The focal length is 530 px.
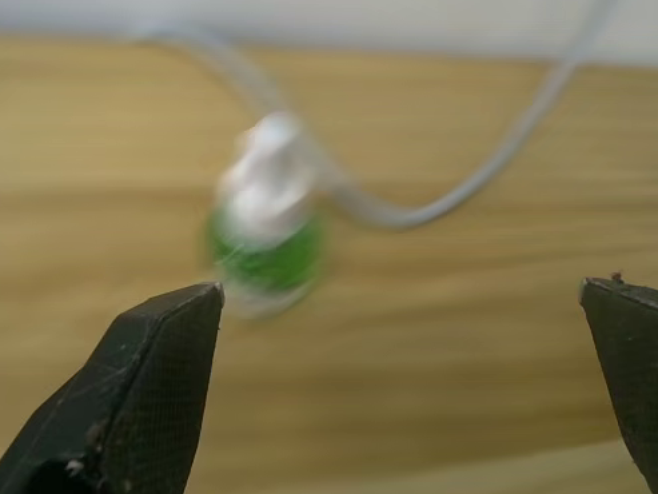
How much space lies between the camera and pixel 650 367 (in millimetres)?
76

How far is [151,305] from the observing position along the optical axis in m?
0.088

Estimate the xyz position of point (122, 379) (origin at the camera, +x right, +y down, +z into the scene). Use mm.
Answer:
(-25, 16, 65)

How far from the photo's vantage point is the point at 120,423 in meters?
0.062

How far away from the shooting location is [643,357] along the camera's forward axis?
78 millimetres

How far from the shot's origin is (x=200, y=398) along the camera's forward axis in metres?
0.089

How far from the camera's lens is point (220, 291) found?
108 millimetres

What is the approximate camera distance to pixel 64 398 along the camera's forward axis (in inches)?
2.53

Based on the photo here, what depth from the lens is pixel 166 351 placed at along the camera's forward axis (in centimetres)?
7.5

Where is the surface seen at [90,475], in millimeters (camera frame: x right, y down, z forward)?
(-26, 25, 58)

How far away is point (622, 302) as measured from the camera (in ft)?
0.275
